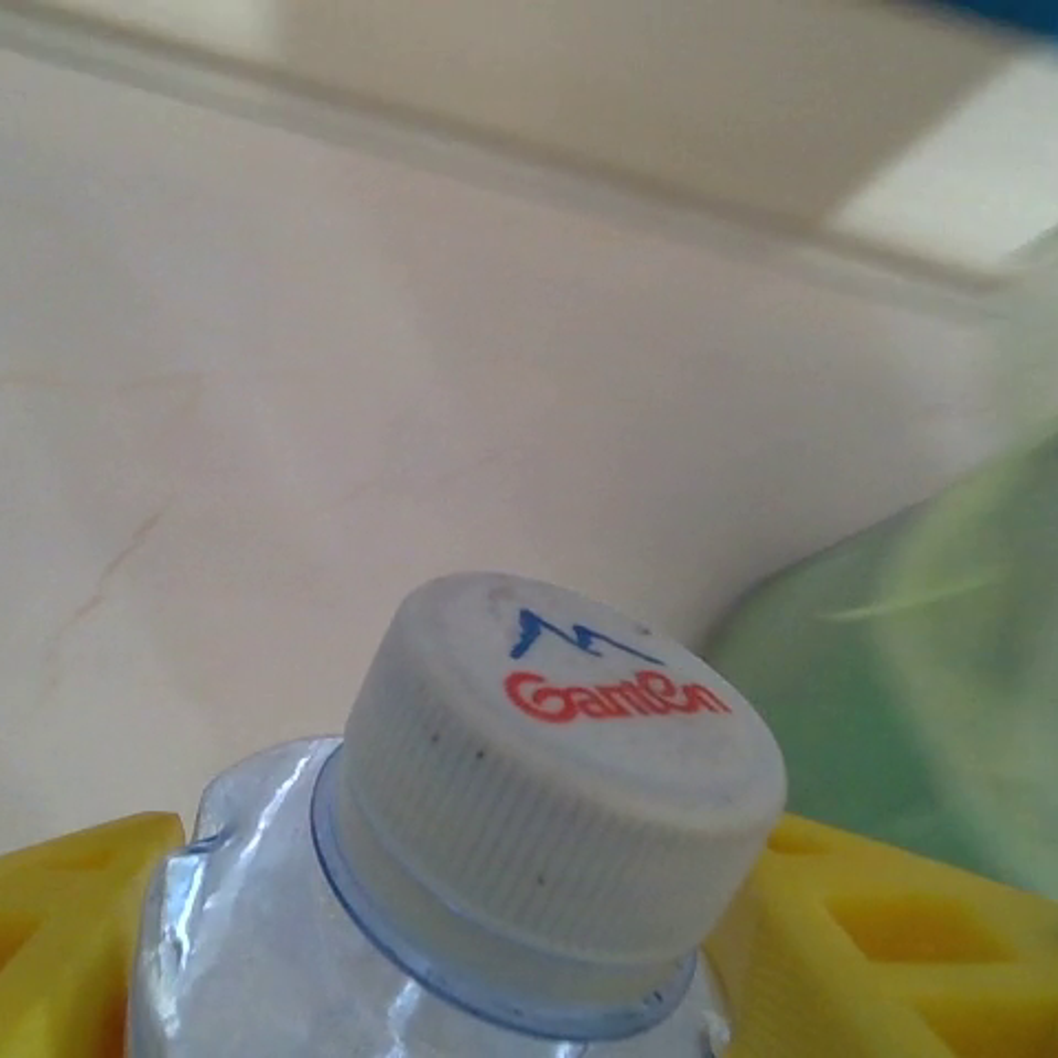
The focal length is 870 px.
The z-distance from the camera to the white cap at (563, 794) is six centimetres.
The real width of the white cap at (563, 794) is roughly three centimetres.
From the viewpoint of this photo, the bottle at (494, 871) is six centimetres away.
